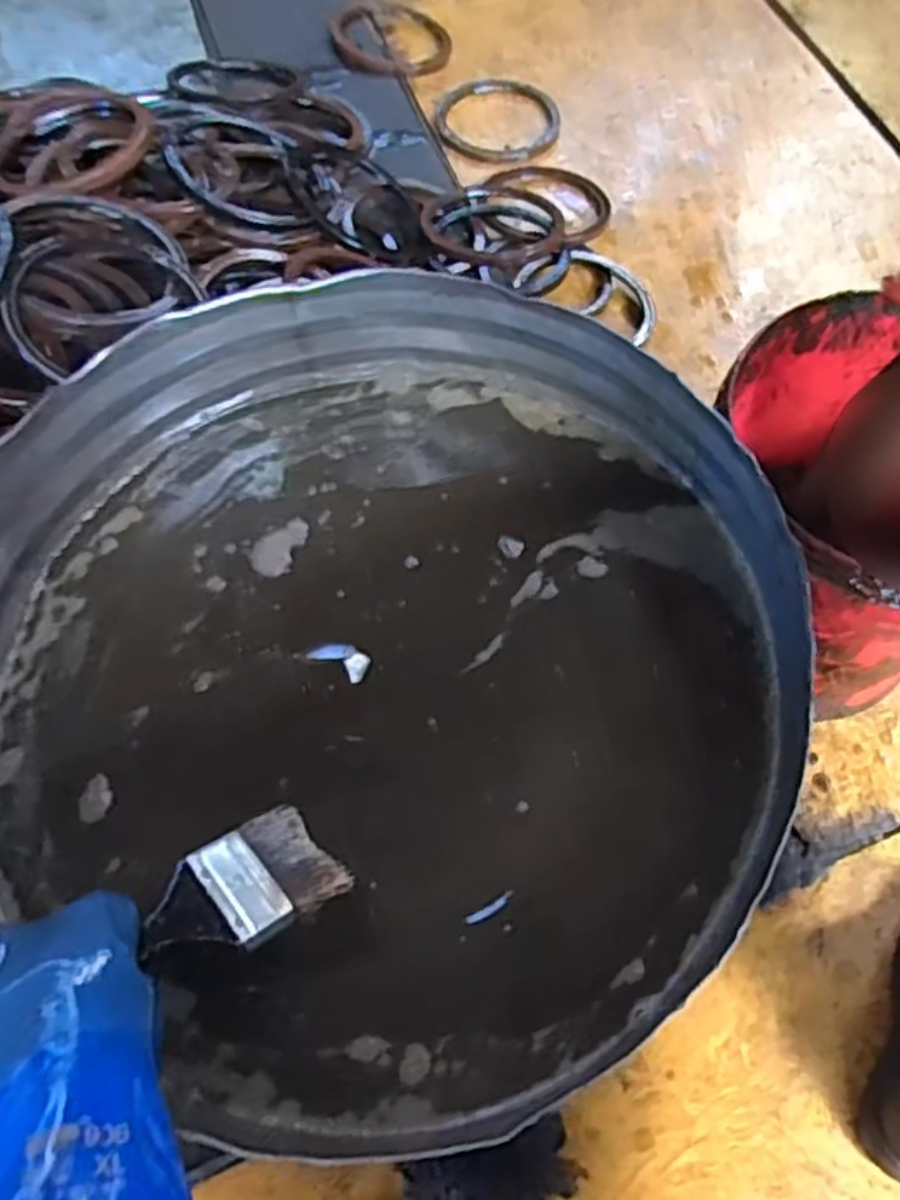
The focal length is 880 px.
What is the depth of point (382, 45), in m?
1.52
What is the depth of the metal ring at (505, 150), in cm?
145.2
